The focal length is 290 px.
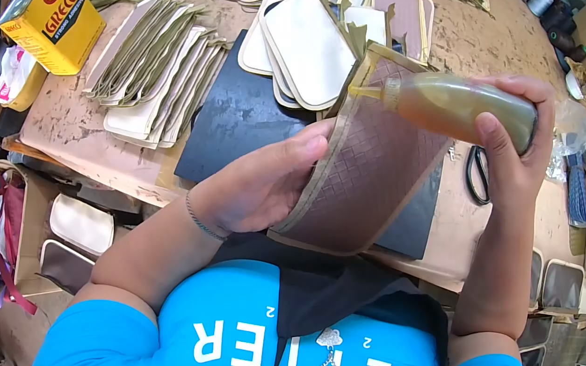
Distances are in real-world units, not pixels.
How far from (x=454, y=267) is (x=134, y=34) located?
691mm

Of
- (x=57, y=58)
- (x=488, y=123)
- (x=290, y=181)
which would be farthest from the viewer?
(x=57, y=58)

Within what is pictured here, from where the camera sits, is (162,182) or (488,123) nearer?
(488,123)

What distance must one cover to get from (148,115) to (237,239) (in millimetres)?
243

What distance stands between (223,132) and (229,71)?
11.3cm

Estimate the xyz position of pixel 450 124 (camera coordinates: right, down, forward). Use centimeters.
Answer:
(12.1, -4.6, 19.5)

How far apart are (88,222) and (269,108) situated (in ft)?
1.725

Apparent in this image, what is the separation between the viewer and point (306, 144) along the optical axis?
0.638 feet

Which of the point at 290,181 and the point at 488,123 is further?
the point at 290,181

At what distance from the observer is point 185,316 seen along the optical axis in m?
0.228

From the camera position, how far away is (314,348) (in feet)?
0.706

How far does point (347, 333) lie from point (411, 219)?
0.237 meters

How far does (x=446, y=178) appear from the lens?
1.498ft

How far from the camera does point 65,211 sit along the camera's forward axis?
1.893ft

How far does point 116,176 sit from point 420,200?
20.19 inches

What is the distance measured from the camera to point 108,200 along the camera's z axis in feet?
3.632

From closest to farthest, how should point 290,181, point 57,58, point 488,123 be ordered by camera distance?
point 488,123, point 290,181, point 57,58

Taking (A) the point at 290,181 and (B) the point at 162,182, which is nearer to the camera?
(A) the point at 290,181

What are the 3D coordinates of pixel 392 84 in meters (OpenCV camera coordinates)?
(0.077, -0.076, 0.203)

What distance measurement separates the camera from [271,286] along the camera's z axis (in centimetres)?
25.7

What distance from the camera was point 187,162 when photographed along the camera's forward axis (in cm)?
41.9

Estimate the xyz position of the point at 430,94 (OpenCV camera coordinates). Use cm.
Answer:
(10.2, -6.6, 18.9)

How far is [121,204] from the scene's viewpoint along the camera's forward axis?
110.5 cm
